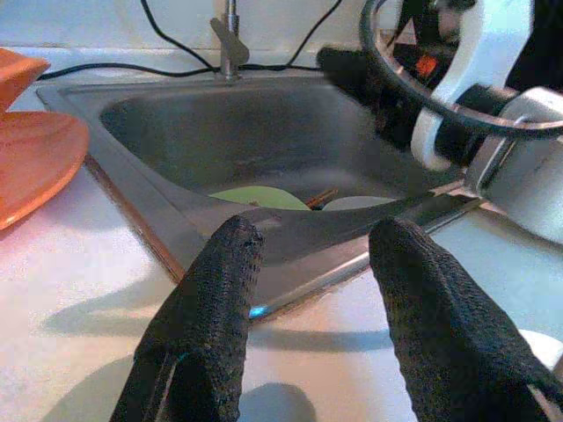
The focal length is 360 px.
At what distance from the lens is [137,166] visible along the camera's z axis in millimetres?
225

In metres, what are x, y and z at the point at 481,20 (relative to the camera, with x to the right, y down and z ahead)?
(0.089, -0.087, 0.160)

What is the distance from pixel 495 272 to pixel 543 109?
77 mm

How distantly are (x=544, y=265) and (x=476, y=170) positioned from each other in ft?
0.186

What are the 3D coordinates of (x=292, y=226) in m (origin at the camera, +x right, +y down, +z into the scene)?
(0.003, 0.007, 0.173)

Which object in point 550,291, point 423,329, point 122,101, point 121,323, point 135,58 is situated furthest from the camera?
point 135,58

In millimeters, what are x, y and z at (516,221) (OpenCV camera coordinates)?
(122, 5, 187)

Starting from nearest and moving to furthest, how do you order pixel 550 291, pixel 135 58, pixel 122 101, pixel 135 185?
pixel 550 291, pixel 135 185, pixel 122 101, pixel 135 58

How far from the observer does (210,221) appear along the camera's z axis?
0.556 feet

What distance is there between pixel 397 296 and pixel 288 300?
0.170 feet

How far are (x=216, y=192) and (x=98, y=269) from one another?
1.320 feet

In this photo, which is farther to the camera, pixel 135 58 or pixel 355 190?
pixel 355 190

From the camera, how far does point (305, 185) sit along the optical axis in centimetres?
63.4

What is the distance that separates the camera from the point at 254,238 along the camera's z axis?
0.097m

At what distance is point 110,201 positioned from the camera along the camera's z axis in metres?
0.185

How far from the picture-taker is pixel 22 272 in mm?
132

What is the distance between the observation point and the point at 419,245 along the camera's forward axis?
82 mm

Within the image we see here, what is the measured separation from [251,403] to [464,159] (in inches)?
6.64

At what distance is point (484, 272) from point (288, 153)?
0.478m

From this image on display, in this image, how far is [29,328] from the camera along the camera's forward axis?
0.363 ft

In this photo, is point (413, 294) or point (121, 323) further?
point (121, 323)

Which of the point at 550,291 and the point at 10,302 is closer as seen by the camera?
the point at 10,302

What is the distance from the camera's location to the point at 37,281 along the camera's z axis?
0.128m
